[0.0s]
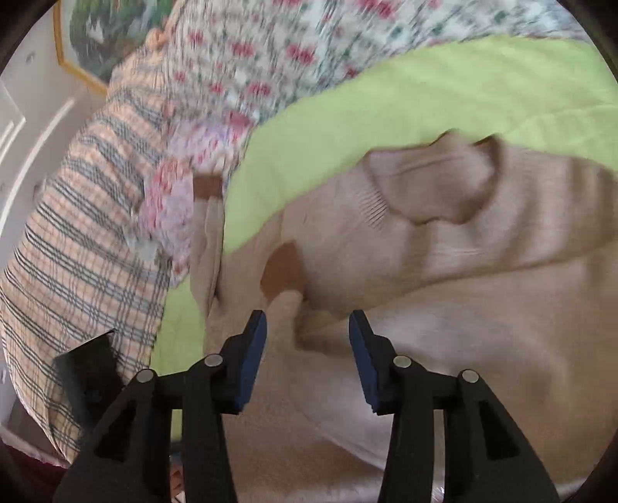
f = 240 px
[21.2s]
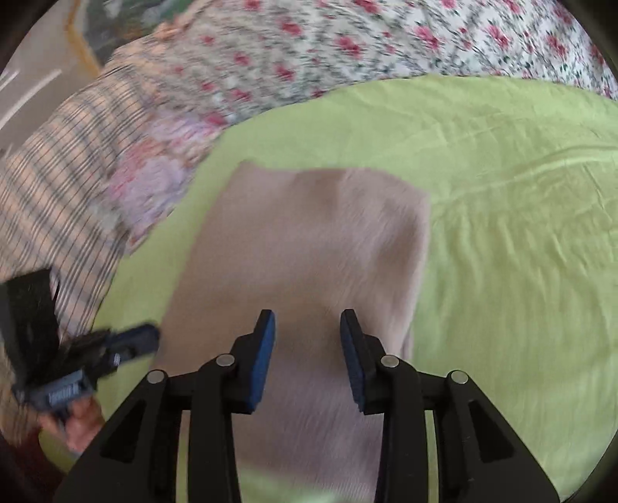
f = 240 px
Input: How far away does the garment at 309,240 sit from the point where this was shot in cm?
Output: 18.3 centimeters
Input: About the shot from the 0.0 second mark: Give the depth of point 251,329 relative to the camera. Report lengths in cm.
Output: 9.9 centimeters
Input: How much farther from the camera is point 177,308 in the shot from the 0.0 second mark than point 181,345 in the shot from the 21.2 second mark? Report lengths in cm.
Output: 28.3 centimeters
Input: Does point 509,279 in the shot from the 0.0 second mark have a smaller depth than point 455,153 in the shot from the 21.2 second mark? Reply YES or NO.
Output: YES
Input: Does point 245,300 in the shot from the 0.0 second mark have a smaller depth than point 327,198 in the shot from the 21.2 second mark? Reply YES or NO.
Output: NO
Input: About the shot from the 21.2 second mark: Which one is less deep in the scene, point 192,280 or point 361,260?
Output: Point 361,260
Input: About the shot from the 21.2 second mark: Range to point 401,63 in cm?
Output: 29.4 centimeters
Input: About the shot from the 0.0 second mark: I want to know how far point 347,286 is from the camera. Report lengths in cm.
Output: 19.0 centimeters
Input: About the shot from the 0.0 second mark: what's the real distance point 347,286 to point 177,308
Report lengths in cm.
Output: 41.1 centimeters
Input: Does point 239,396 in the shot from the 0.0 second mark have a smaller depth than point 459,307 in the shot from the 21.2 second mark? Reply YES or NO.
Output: YES
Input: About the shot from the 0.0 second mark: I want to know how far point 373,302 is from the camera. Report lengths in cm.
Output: 16.7 centimeters
